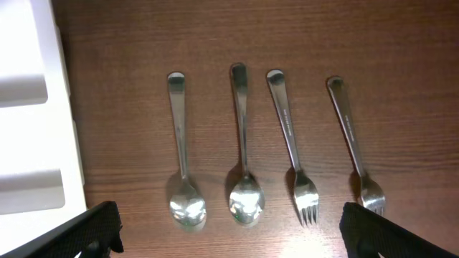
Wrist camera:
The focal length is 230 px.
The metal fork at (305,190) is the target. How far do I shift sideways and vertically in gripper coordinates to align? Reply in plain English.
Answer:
It's 3.5 inches to the right and 4.3 inches down in the gripper's frame.
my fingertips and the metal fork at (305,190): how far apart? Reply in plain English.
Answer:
Around 8.0 inches, I'd say.
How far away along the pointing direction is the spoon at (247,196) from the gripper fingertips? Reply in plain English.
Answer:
The spoon at (247,196) is 5.5 inches ahead.
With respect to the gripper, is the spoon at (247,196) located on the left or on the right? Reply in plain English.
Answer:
Right.
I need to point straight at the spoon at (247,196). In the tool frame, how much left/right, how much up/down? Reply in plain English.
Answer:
The sideways and vertical offset from the gripper's axis to the spoon at (247,196) is 0.9 inches to the right and 4.4 inches down.
